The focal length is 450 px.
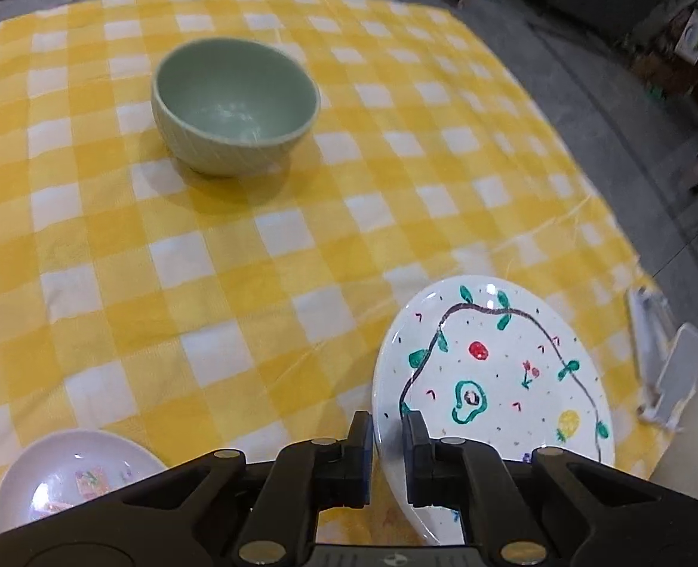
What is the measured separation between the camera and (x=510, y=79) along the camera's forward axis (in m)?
0.492

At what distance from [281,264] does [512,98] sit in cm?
37.6

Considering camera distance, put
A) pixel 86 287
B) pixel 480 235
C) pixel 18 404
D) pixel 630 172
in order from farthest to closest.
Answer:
pixel 630 172 > pixel 480 235 > pixel 86 287 > pixel 18 404

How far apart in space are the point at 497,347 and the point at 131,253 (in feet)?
0.622

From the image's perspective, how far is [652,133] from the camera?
2079mm

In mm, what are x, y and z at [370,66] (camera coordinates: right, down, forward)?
(15, -197, 370)

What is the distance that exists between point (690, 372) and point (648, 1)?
3.263m

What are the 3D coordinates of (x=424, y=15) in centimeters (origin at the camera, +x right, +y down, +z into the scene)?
(8.4, -33.7, 47.9)

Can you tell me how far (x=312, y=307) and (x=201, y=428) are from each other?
0.089 meters

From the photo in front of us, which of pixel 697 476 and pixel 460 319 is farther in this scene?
pixel 697 476

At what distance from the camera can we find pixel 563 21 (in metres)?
2.287

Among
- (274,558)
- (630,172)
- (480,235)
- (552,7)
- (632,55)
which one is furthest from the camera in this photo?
(632,55)

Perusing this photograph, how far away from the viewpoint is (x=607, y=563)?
46 millimetres

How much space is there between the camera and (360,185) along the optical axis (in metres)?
0.297

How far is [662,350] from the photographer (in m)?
0.362

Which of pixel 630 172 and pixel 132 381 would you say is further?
pixel 630 172

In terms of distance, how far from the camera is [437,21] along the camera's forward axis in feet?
1.610

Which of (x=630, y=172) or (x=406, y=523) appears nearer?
(x=406, y=523)

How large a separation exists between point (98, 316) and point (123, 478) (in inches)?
3.06

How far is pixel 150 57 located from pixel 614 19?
3255mm

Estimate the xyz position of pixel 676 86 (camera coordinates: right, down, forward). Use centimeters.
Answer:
(253.5, -165.0, 258.2)

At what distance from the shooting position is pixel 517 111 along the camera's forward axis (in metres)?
0.455

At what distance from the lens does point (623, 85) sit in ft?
7.407
